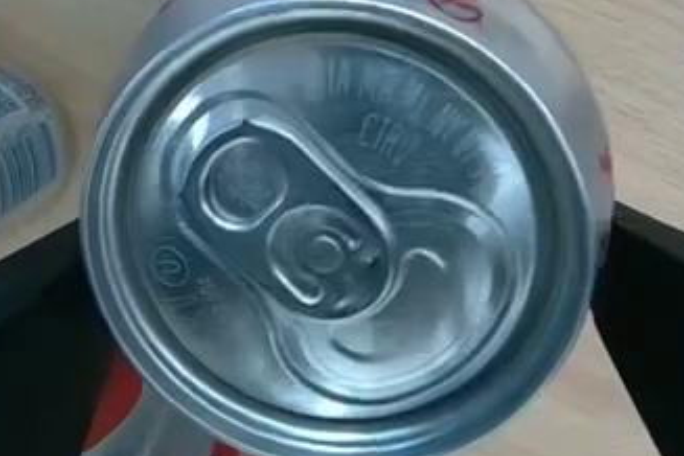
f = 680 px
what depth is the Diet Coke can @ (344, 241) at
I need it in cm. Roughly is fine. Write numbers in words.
eight centimetres
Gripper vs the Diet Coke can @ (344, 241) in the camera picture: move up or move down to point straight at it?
up
